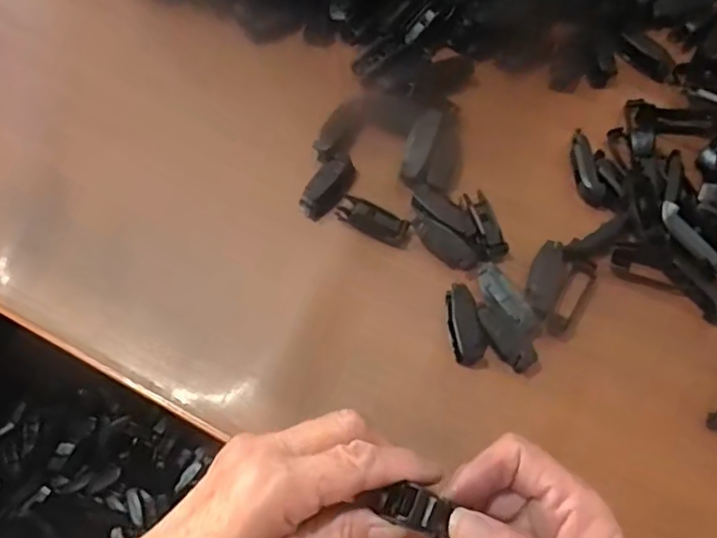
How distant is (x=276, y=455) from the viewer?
26.3cm

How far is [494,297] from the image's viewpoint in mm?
402

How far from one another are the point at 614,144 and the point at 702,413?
0.19 meters

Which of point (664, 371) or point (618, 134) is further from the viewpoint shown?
point (618, 134)

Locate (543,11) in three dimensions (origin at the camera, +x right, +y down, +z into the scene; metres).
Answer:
(0.138, -0.192, 0.480)

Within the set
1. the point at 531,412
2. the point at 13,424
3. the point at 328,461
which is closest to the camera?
the point at 328,461

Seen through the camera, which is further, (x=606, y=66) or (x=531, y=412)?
(x=606, y=66)

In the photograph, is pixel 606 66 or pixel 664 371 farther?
pixel 606 66

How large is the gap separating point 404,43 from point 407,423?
0.28 metres

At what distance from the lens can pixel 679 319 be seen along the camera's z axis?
1.382 ft

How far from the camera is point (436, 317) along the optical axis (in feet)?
1.33

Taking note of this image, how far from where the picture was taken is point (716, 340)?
41.3 centimetres

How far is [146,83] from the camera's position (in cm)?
48.4

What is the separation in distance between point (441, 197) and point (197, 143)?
0.600 ft

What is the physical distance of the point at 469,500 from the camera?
0.27 metres

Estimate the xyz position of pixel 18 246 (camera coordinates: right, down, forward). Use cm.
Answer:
(-23.4, -1.5, 44.1)

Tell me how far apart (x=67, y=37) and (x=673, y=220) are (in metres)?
0.46

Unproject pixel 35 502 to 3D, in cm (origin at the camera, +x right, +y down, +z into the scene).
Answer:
(-44.4, 32.1, 88.2)

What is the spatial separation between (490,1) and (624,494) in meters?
0.36

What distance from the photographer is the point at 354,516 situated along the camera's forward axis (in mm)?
271

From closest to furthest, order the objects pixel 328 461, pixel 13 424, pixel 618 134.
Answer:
pixel 328 461
pixel 618 134
pixel 13 424

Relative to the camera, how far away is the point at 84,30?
0.50 metres

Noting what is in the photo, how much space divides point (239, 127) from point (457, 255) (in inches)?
7.40
